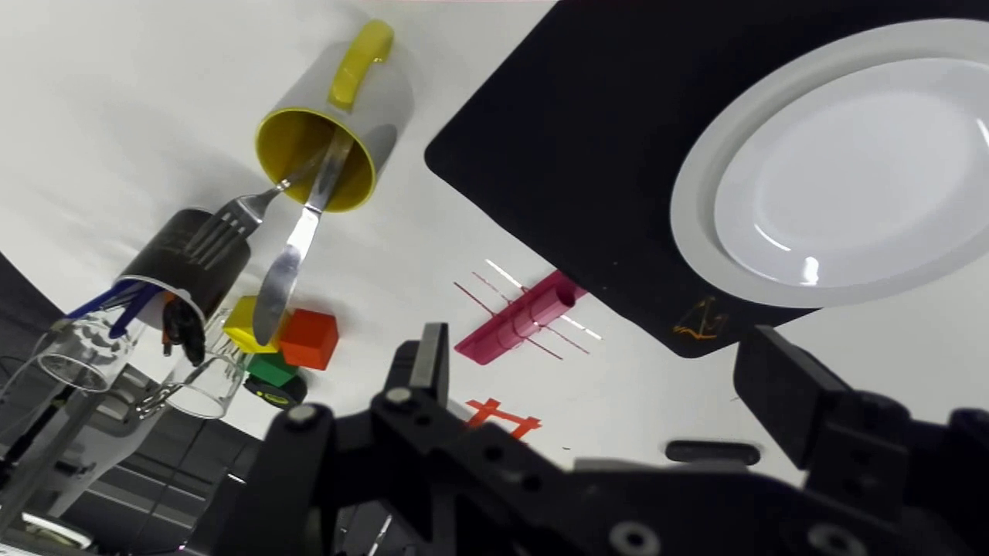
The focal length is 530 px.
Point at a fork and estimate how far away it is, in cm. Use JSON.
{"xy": [211, 245], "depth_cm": 52.9}
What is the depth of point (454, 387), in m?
0.717
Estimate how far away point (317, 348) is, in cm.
61.9
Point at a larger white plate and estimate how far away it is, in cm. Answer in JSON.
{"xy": [936, 37], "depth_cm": 29.8}
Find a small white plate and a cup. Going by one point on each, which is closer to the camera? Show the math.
Small white plate: at (853, 198), depth ≈ 39.1 cm
Cup: at (348, 95), depth ≈ 31.8 cm
Compare the depths: 31.8 < 39.1
Closer to the camera: cup
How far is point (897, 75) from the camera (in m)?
0.315
